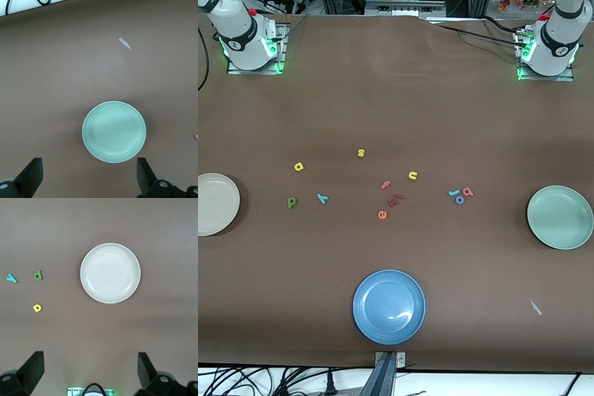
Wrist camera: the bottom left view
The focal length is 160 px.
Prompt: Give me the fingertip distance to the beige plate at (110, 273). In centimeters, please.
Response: About 40.7 cm straight-line.

